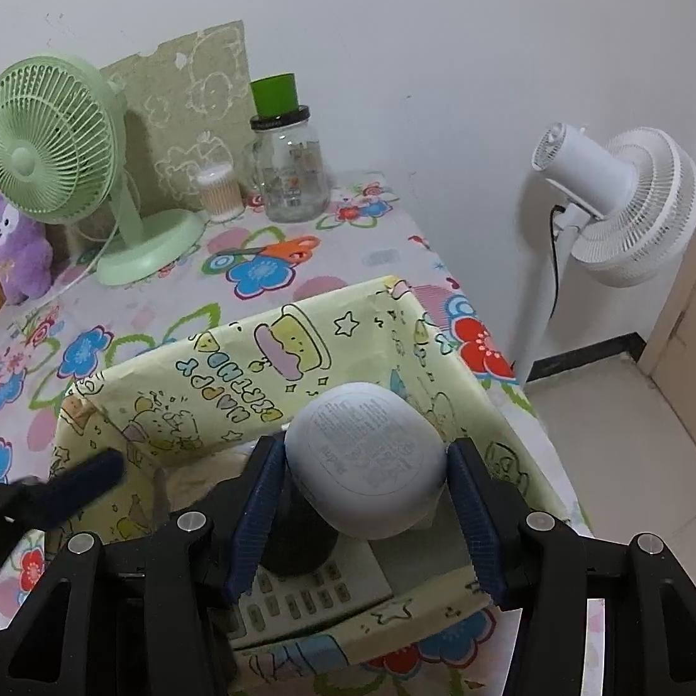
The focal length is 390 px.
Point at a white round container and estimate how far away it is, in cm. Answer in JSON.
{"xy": [366, 462], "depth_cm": 11.0}
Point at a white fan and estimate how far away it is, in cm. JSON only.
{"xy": [620, 207], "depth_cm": 46.6}
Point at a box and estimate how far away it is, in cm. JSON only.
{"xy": [218, 383], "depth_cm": 19.6}
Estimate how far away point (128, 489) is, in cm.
18.2
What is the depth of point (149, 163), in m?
0.479
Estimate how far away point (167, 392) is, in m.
0.187
